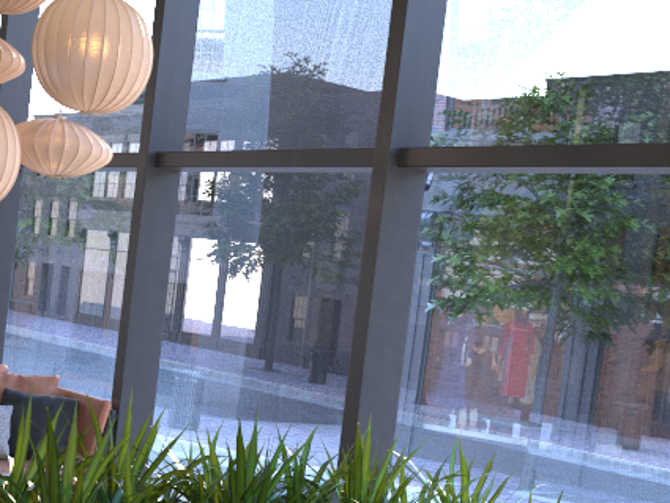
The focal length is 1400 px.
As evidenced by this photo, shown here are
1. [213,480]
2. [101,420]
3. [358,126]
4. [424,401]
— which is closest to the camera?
[213,480]

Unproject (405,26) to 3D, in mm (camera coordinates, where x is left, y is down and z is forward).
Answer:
(-287, -890, 5657)

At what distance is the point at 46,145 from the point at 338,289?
1.35 meters

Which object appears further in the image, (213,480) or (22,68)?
(22,68)

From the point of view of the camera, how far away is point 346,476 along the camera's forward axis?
14.4 feet

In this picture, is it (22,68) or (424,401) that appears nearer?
(424,401)

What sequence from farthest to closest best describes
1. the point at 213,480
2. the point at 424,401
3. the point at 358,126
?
the point at 358,126
the point at 424,401
the point at 213,480

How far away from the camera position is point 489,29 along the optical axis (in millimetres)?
5529

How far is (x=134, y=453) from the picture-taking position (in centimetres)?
422

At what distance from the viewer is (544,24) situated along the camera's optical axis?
527 centimetres

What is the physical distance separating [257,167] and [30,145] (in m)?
1.07

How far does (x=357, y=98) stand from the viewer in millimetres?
6214

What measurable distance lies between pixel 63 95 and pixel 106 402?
210 centimetres

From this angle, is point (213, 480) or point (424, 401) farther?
point (424, 401)

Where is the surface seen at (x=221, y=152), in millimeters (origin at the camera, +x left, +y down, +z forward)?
(534, -467, 6826)

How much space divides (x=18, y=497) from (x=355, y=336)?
190 cm

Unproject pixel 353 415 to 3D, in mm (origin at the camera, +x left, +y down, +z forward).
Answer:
(-76, 661, 5625)

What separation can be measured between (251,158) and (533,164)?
193 cm

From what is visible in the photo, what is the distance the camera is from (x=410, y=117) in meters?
5.69

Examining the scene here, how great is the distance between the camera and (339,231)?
621 cm

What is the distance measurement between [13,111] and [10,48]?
3063mm

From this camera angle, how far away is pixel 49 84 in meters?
5.67

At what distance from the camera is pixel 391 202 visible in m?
5.66
